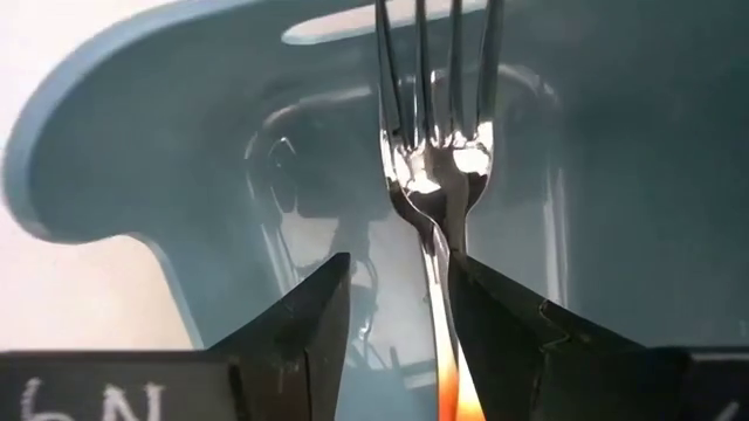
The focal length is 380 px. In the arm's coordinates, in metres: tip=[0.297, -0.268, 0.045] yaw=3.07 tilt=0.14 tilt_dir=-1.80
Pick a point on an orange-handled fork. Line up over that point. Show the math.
Orange-handled fork: at (435, 176)
Where the gripper would land: (397, 231)
Offset right in the picture ≈ 0.011 m
Offset up in the picture ≈ 0.023 m
Picture right, in the arm's axes = (cos(yaw), sin(yaw)) = (cos(3.07), sin(3.07)) = (-0.997, 0.072)
Picture up, in the arm's axes = (-sin(yaw), cos(yaw)) = (-0.072, -0.997)
Move = offset right * picture right + offset up * picture up = 0.011 * (-0.997, 0.072) + 0.023 * (-0.072, -0.997) = (-0.013, -0.022) m
Target = tip + move = (0.297, -0.268) + (-0.013, -0.022) = (0.284, -0.290) m
Distance to move = sqrt((-0.013)^2 + (-0.022)^2) = 0.026 m
Lined up before the move (within 0.02 m)? 0.026 >= 0.02, so no
